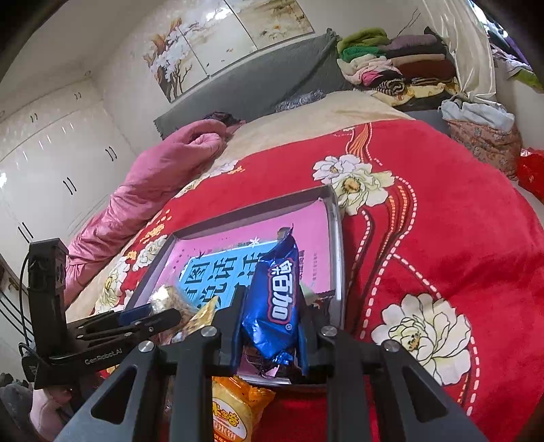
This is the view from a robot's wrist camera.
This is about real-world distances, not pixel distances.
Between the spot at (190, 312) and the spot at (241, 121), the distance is 204cm.
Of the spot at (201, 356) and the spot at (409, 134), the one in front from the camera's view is the spot at (201, 356).
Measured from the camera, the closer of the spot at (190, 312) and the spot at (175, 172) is the spot at (190, 312).
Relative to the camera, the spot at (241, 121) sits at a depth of 182cm.
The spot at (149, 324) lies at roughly 15cm from the camera.
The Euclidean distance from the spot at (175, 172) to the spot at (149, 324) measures 78cm.
